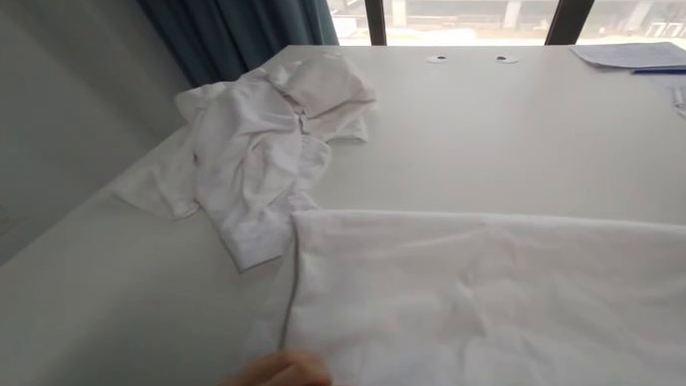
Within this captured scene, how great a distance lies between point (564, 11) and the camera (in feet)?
3.118

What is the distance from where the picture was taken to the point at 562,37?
1.031 m

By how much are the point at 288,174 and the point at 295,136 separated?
0.095m

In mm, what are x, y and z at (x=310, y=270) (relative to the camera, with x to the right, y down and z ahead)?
(-31, 109, 366)

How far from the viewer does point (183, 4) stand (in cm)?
115.2

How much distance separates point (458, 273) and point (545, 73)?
717mm

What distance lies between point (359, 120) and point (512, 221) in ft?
1.241

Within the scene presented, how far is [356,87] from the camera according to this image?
1.910ft

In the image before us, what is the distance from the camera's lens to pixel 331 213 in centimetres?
42.9

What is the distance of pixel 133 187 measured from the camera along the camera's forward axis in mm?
544

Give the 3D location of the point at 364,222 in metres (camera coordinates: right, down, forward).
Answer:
(0.029, 0.049, 0.404)

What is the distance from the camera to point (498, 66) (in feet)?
2.390

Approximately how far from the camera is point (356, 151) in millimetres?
542

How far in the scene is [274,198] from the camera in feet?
1.546

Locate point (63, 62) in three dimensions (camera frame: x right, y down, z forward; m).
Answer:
(-1.016, -0.655, 1.324)
